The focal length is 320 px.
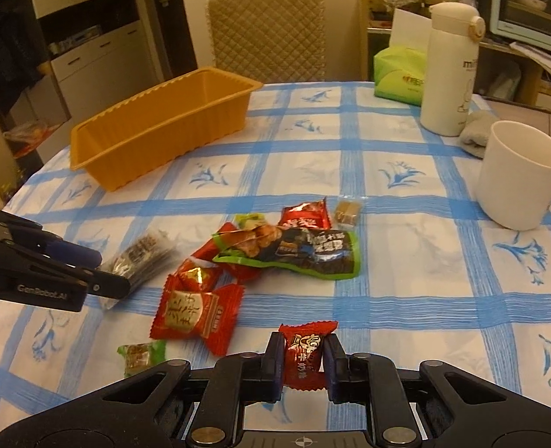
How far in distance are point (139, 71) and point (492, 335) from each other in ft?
10.636

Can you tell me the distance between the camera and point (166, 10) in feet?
8.446

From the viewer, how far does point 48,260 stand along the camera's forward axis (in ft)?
0.540

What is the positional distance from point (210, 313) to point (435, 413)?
171 mm

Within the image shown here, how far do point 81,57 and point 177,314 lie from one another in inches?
103.00

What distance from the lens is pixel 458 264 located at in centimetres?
23.9

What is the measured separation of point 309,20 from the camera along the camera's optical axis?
99.2 cm

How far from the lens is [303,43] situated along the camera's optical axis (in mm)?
1050

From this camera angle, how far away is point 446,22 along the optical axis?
296mm

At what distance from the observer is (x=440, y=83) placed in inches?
14.00

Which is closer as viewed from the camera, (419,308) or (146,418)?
(146,418)

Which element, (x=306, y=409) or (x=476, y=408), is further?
(x=306, y=409)

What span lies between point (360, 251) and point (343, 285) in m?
0.038

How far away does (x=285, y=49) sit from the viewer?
1.075 metres

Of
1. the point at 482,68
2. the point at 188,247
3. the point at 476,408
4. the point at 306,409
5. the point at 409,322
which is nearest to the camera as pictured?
the point at 476,408

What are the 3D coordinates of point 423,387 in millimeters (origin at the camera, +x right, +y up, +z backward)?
(41, -44, -75)

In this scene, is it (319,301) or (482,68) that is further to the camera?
(482,68)

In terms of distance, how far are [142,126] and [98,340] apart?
1.329ft

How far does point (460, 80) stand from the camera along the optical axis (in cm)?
33.6

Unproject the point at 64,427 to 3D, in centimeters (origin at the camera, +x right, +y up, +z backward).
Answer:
(-4.7, -4.1, -4.8)

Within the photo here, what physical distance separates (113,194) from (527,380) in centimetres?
48.1

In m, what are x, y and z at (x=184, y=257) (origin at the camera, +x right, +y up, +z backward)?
(-0.084, -0.029, -0.291)

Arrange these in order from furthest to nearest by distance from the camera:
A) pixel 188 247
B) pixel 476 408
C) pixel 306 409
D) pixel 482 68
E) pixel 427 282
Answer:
pixel 482 68
pixel 188 247
pixel 427 282
pixel 306 409
pixel 476 408
